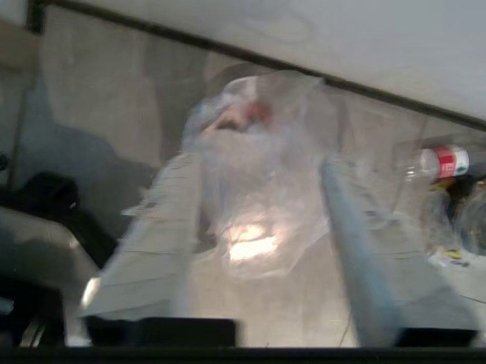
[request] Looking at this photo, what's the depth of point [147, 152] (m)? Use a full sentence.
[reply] Measured from the camera, point [147, 152] is 0.671m away.
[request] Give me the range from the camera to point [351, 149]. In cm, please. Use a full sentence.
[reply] The estimated depth of point [351, 149] from the camera is 67.9cm.
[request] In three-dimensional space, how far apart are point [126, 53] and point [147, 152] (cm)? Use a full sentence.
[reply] Measured point to point, point [126, 53] and point [147, 152] are 20.1cm apart.
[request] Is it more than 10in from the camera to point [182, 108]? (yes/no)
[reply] Yes.
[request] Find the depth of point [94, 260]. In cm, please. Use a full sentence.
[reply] The range from the camera to point [94, 260] is 46.4cm.
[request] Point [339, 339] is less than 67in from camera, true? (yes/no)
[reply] Yes.
